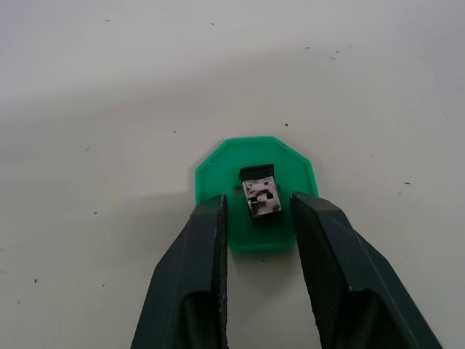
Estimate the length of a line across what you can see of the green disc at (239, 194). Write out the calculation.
Physical size ≈ 4.9 cm
Opposite edges: (196, 198), (316, 189)
Size in the image = √((316 − 196)² + (198 − 189)²) = 120 px
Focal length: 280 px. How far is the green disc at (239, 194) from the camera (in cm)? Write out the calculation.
Depth = focal length × physical size / size in the image = 280 × 4.9 / 120 = 11.4 cm
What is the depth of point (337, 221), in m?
0.07
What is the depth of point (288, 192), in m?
0.11
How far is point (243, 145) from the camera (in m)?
0.12
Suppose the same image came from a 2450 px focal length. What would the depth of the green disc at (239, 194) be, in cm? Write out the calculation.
Depth = focal length × physical size / size in the image = 2450 × 4.9 / 120 = 100.0 cm
